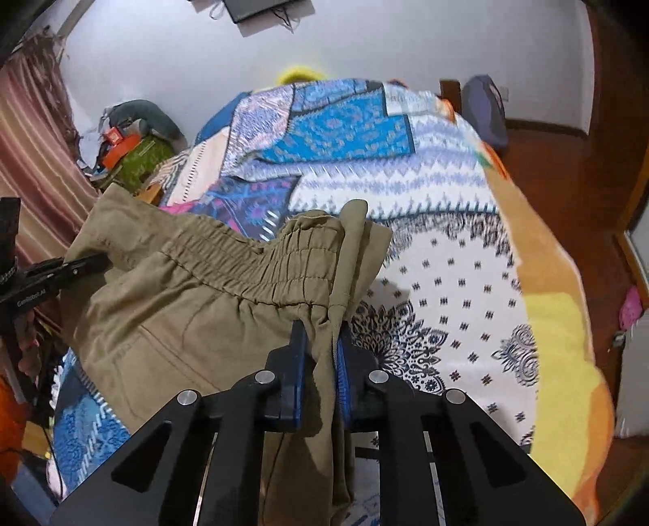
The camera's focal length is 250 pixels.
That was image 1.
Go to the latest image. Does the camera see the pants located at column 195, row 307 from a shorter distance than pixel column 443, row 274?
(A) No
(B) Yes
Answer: B
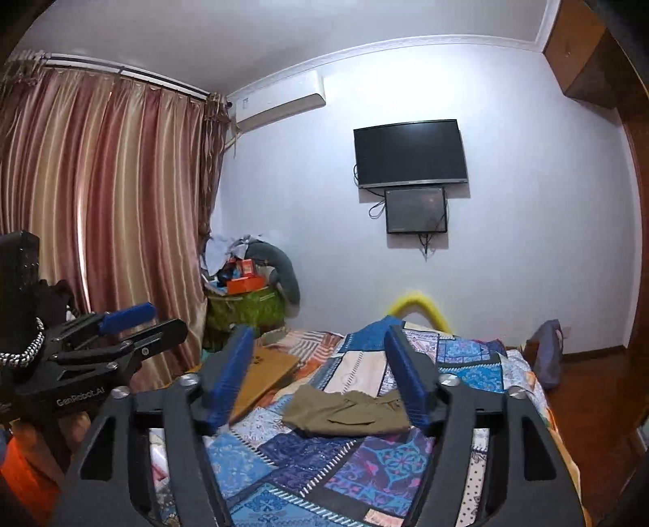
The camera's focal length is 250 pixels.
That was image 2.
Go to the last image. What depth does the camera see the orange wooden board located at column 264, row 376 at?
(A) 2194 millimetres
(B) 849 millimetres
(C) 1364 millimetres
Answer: B
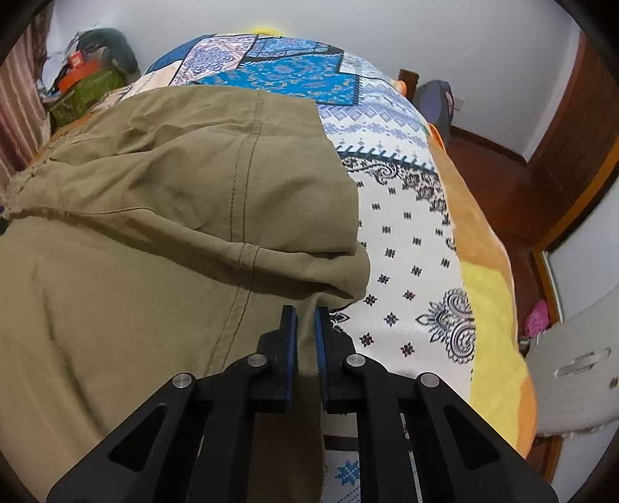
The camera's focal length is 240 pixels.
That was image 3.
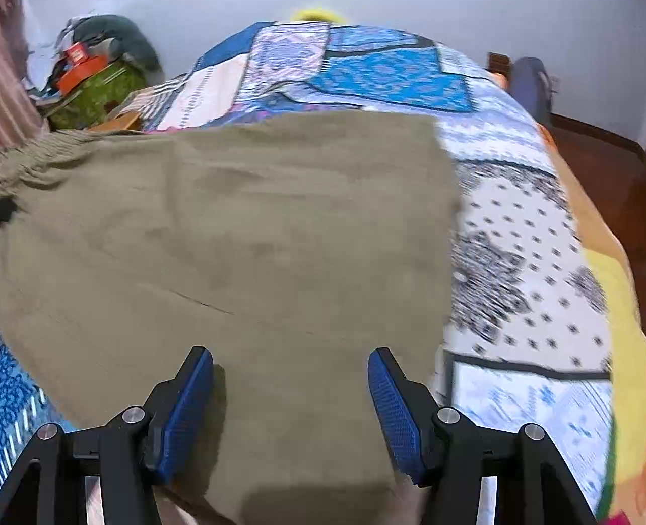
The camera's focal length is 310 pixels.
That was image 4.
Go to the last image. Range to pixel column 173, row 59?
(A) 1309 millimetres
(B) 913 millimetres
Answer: A
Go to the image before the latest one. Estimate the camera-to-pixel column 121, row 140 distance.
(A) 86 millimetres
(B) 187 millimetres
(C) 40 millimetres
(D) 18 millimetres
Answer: B
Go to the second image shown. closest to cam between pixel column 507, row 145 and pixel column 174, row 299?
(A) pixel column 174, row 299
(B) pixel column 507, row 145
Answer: B
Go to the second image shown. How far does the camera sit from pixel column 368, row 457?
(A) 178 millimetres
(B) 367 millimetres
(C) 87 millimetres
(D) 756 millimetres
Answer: B
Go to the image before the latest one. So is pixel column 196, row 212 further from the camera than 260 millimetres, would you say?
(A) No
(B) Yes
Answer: A
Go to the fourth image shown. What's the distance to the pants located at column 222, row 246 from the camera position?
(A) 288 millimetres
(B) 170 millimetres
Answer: B
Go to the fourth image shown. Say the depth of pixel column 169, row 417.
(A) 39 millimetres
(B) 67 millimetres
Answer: B
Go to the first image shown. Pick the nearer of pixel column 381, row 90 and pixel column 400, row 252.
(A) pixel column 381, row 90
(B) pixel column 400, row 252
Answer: B
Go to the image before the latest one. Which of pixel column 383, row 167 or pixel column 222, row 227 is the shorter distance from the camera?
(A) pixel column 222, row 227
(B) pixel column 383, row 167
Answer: A
